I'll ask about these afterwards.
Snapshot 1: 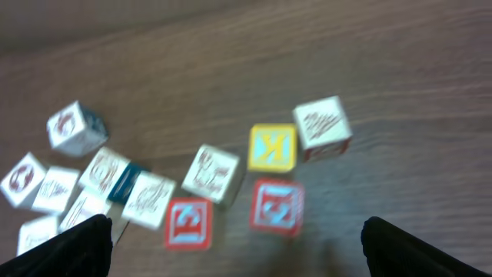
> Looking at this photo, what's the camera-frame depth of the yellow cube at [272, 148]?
The camera is separated from the yellow cube at [272, 148] by 0.162 metres.
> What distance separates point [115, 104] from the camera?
The distance from the camera to point [115, 104] comes out to 0.244 metres.
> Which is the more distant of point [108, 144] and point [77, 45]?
As for point [108, 144] and point [77, 45], the farther away is point [77, 45].
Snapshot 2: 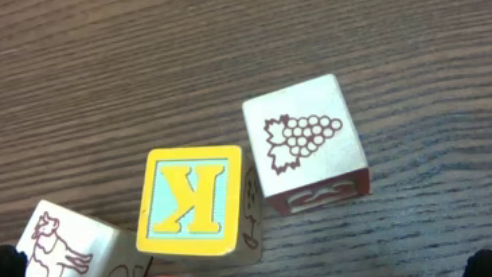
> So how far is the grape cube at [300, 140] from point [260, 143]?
The distance from the grape cube at [300, 140] to point [260, 143] is 0.012 metres.
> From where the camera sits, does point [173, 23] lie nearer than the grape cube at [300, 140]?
Nope
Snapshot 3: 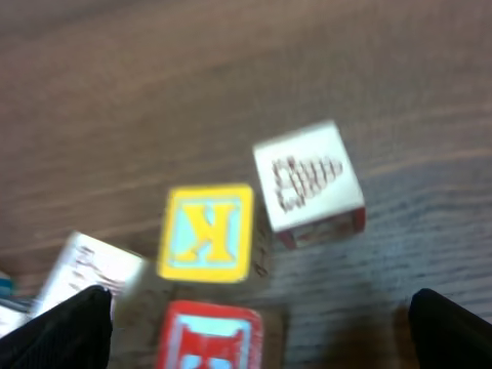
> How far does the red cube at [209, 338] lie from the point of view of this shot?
The distance from the camera to the red cube at [209, 338] is 0.094 metres.
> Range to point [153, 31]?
The picture puts point [153, 31] at a depth of 0.203 metres.
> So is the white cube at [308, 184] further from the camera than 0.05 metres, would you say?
Yep
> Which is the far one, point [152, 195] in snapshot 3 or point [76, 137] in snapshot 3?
Of the two, point [152, 195] in snapshot 3 and point [76, 137] in snapshot 3, the farther is point [76, 137] in snapshot 3.
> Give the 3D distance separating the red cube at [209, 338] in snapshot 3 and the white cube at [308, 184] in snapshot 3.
The vector from the red cube at [209, 338] in snapshot 3 to the white cube at [308, 184] in snapshot 3 has a length of 0.054 metres.
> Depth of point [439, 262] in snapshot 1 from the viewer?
From the look of it, point [439, 262] in snapshot 1 is 0.064 metres from the camera.
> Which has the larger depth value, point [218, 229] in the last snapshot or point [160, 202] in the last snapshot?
Of the pair point [218, 229] in the last snapshot and point [160, 202] in the last snapshot, the one farther out is point [160, 202] in the last snapshot.
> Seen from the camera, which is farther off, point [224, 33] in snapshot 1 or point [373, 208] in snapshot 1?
Between point [373, 208] in snapshot 1 and point [224, 33] in snapshot 1, the one that lies farther from the camera is point [224, 33] in snapshot 1.
